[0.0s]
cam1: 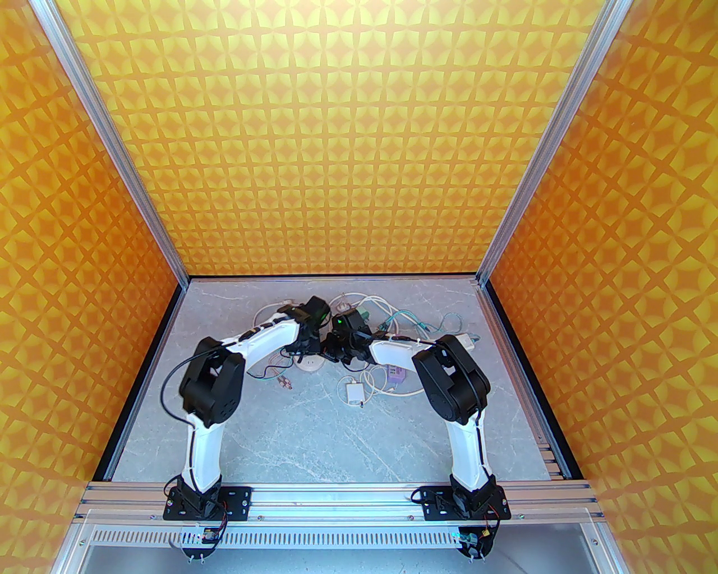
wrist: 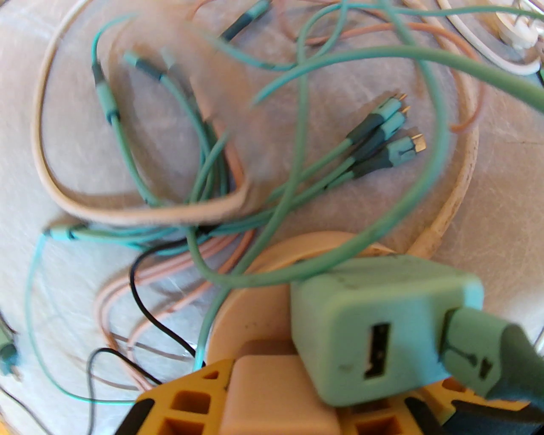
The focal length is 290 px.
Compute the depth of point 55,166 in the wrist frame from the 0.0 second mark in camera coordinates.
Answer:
The range from the camera to point 55,166 in the wrist frame from the 0.0 second mark is 13.3 cm.
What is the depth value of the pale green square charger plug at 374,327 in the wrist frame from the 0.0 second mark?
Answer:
The pale green square charger plug at 374,327 in the wrist frame from the 0.0 second mark is at a depth of 5.0 cm.
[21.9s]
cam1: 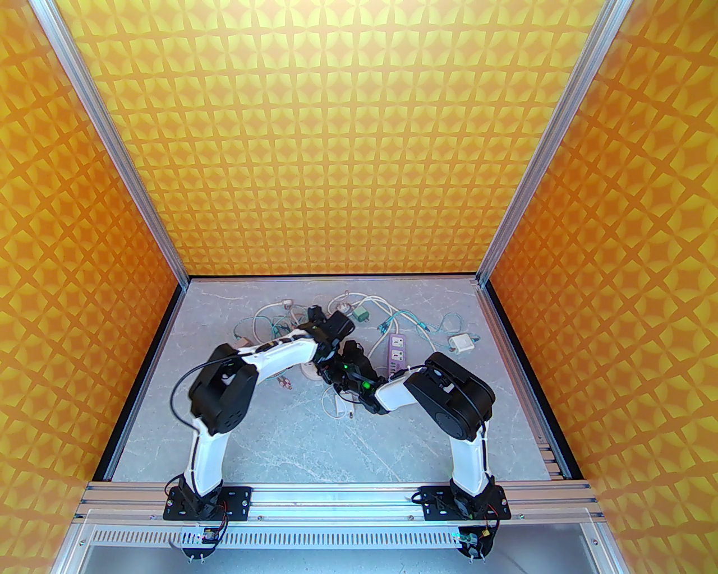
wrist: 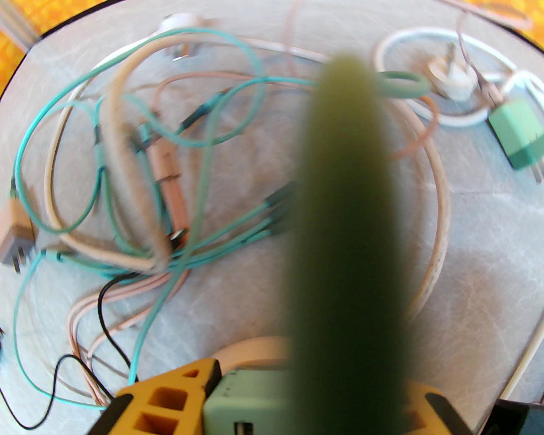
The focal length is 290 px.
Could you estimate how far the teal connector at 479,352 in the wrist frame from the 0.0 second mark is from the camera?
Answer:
The camera is separated from the teal connector at 479,352 in the wrist frame from the 0.0 second mark by 3.7 cm.
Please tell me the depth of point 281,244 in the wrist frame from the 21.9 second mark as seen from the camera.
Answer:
Point 281,244 in the wrist frame from the 21.9 second mark appears at a camera distance of 15.1 cm.
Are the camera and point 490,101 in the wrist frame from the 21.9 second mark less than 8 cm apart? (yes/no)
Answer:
No.
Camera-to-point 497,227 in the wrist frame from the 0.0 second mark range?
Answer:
The estimated depth of point 497,227 in the wrist frame from the 0.0 second mark from the camera is 11.8 cm.
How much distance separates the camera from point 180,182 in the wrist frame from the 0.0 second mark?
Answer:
The camera is separated from point 180,182 in the wrist frame from the 0.0 second mark by 12.8 cm.
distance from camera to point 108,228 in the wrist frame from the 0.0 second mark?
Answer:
The photo places point 108,228 in the wrist frame from the 0.0 second mark at a depth of 12.7 cm.
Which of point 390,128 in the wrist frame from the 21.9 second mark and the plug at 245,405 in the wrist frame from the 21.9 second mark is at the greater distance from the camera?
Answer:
Of point 390,128 in the wrist frame from the 21.9 second mark and the plug at 245,405 in the wrist frame from the 21.9 second mark, the one farther from the camera is point 390,128 in the wrist frame from the 21.9 second mark.
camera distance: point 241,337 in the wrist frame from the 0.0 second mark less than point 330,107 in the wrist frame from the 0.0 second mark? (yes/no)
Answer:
Yes.
